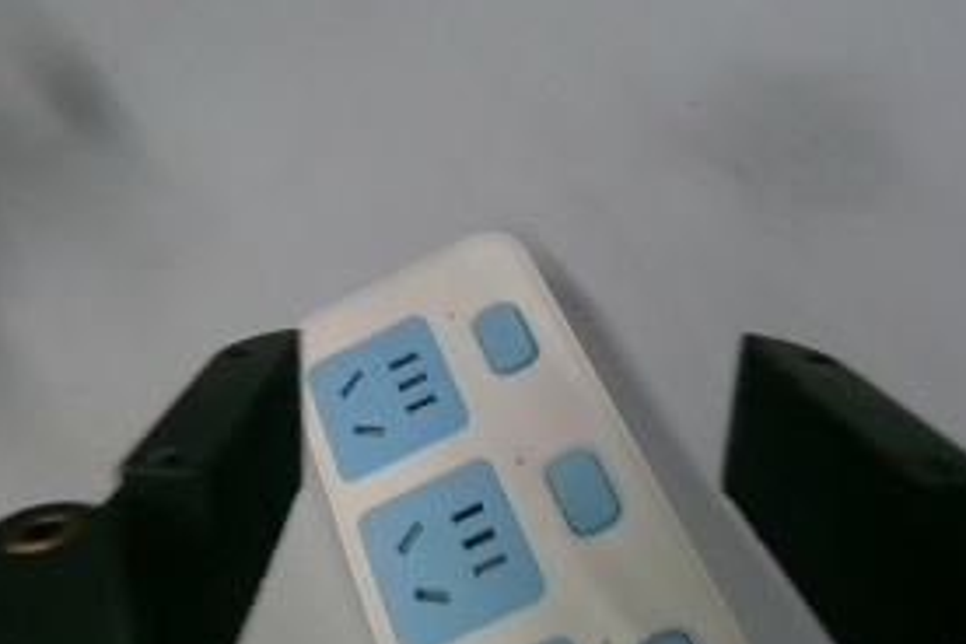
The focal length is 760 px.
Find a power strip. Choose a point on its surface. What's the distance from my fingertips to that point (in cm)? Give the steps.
Where the fingertips would meet: pixel (500, 369), depth ≈ 11.2 cm
Power strip: pixel (558, 631), depth ≈ 15.6 cm
Ahead = object depth - fingertip depth = 15.6 - 11.2 = 4.4 cm
Right of the fingertips ≈ 1.5 cm
Down from the fingertips ≈ 5.6 cm
Total distance = √(ahead² + right² + down²) = √(4.4² + 1.5² + 5.6²) = 7.3 cm
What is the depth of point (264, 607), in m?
0.20
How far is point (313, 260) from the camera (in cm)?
24.9
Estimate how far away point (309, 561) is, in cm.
20.6
